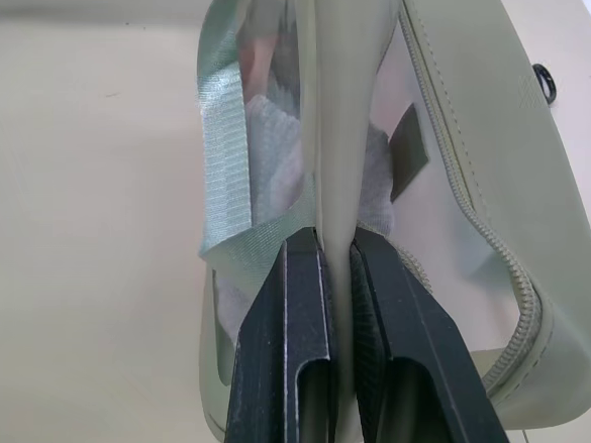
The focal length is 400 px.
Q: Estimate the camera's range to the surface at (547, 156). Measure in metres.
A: 0.111m
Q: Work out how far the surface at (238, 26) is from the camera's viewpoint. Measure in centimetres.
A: 17.6cm
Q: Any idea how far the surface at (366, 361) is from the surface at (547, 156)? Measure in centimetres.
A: 8.5cm
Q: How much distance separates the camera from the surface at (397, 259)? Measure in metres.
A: 0.074m
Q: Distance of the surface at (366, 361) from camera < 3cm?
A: no
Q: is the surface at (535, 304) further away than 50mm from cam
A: yes
